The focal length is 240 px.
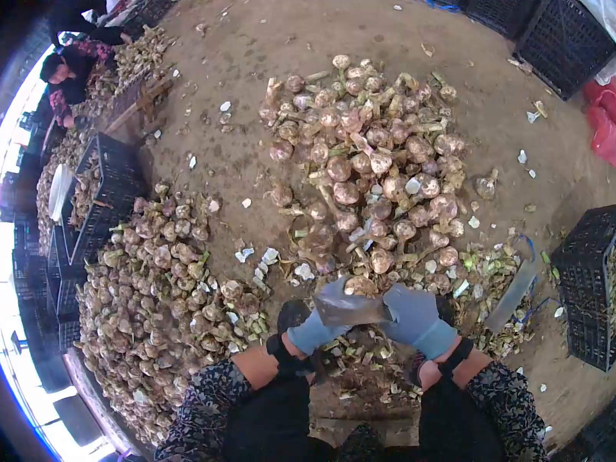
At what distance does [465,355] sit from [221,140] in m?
0.805

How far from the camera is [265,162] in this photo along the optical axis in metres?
0.624

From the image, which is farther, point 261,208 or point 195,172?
point 195,172

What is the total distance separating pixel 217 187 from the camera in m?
0.661

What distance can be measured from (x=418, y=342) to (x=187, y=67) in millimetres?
1251

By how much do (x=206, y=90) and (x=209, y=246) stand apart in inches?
22.48

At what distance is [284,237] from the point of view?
1.974ft

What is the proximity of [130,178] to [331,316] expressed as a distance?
890mm

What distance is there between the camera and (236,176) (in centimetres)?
65.0

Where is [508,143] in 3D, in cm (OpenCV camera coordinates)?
(58.6, -26.5, 48.3)

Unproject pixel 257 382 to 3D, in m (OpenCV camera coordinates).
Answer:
(-0.081, 0.221, 0.293)

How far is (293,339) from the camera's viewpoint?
1.051 ft

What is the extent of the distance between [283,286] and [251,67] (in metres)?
0.729

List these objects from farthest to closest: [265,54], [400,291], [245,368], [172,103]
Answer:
1. [172,103]
2. [265,54]
3. [400,291]
4. [245,368]

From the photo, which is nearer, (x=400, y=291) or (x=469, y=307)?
(x=400, y=291)

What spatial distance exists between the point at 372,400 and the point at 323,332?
0.417 metres

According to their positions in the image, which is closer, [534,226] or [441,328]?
[441,328]

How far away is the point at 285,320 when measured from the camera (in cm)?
54.6

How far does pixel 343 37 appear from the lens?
61.8 cm

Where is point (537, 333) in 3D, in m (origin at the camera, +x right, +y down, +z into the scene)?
(0.699, 0.331, 0.419)

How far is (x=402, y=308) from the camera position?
32.8 cm

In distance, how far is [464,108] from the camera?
513 millimetres

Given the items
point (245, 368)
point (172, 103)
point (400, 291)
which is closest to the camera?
point (245, 368)
